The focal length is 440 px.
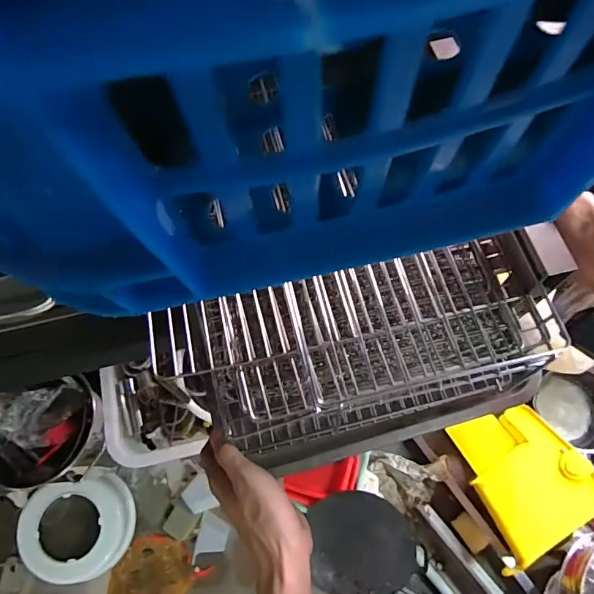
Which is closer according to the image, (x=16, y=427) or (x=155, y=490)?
(x=16, y=427)

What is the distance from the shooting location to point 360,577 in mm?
1106

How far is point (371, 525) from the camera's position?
110.3 cm

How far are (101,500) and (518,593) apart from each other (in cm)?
107.2

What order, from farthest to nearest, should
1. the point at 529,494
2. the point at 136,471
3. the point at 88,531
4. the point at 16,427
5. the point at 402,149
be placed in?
the point at 136,471 → the point at 88,531 → the point at 529,494 → the point at 16,427 → the point at 402,149

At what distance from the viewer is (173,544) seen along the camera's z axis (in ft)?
3.856

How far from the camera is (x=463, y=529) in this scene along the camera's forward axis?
113.6 cm

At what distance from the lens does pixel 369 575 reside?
110.0 centimetres

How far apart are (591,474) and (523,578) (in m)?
0.332

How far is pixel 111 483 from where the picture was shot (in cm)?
114.2

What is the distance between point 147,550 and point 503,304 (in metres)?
1.185

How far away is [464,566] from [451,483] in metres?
0.194

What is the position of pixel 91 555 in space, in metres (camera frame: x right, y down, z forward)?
(-0.517, 0.649, 1.090)

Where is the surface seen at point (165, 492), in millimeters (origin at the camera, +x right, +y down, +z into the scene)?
(-366, 544, 1214)

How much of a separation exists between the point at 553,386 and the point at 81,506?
1.323 metres

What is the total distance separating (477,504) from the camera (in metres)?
1.136

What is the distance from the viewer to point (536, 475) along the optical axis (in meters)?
0.999

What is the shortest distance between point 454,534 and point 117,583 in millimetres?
892

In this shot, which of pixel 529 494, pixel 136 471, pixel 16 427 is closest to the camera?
pixel 16 427

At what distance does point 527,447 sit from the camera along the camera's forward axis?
1017 mm

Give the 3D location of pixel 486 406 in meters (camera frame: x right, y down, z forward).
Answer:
(0.195, 0.113, 0.451)

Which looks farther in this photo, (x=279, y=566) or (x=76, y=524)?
(x=76, y=524)
